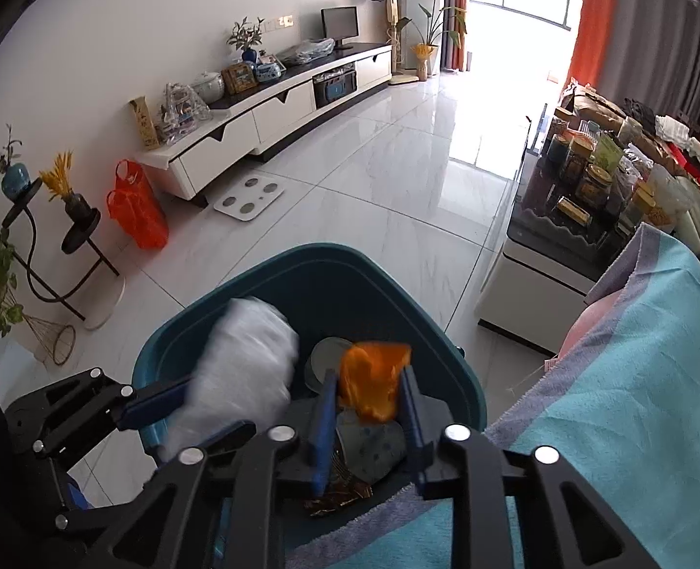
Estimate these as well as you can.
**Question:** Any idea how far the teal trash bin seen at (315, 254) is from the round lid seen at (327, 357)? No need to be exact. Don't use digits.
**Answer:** Five inches.

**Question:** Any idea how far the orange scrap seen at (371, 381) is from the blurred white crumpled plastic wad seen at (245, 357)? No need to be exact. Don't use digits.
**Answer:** Three inches.

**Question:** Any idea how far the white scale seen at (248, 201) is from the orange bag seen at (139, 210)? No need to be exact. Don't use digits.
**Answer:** Twenty-one inches.

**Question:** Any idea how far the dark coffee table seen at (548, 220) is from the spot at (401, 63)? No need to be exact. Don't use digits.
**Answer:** One hundred six inches.

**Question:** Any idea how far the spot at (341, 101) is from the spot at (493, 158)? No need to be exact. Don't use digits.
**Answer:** Forty-three inches.

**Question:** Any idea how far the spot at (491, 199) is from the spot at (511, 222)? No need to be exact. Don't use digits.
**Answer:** Thirty-one inches.

